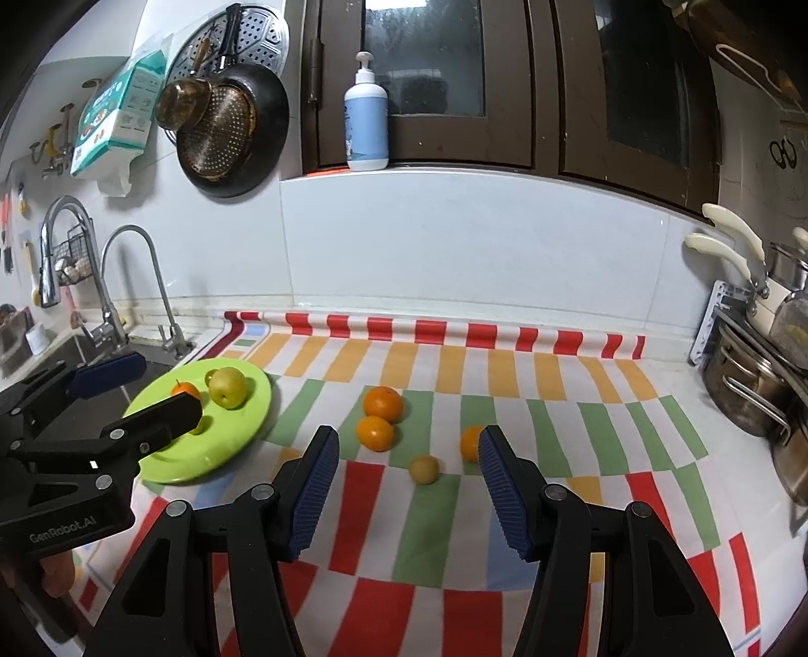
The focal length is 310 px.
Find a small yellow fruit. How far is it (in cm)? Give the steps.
Pixel: (423, 469)
Edges: (409, 472), (440, 467)
Size in pixels = sqrt((440 - 409)**2 + (472 - 467)**2) = 31 px
Real size ~ 2.7 cm
Depth = focal length * real size / size in pixels = 310 * 2.7 / 31 = 27.0 cm
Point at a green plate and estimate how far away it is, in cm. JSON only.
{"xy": [253, 405], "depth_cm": 32.1}
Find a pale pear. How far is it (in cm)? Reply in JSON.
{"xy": [229, 387], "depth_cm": 30.7}
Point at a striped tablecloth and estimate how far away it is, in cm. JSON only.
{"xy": [556, 405], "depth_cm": 33.9}
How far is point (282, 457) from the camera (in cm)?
27.5
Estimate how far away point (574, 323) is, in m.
0.425
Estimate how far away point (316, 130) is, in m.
0.398
